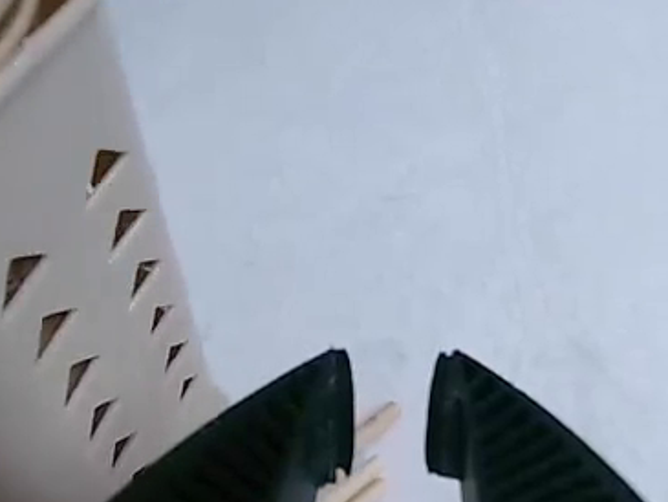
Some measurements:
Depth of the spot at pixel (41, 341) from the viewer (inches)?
5.9
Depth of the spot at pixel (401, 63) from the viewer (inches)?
14.1
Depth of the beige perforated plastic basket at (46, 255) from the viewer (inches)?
5.6
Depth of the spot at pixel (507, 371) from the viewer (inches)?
10.6
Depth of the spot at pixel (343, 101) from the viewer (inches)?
13.7
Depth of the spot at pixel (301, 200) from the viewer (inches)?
12.5
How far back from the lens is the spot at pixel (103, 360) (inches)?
6.8
